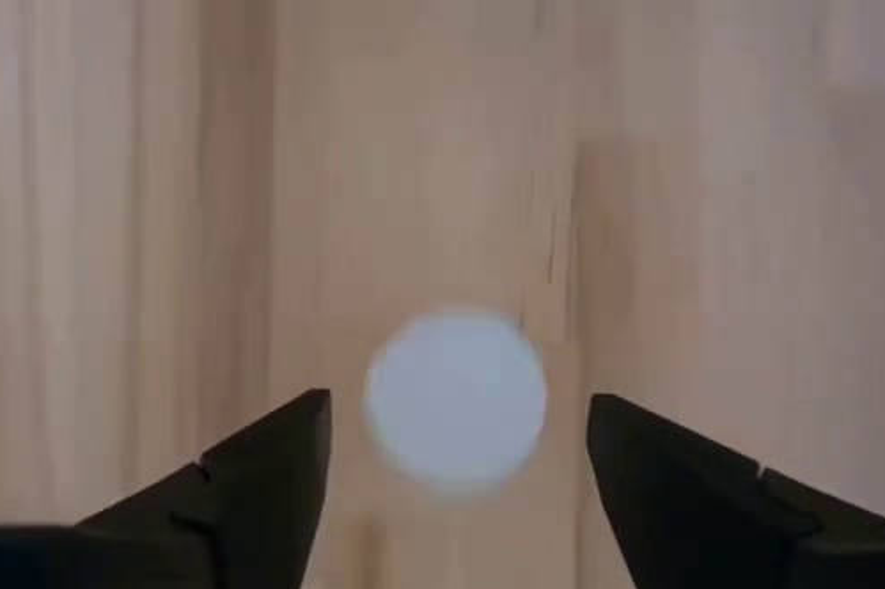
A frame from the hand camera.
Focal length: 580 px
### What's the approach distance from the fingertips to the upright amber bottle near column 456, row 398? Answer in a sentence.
The forward distance from the fingertips along the tool axis to the upright amber bottle near column 456, row 398 is 0.027 meters.

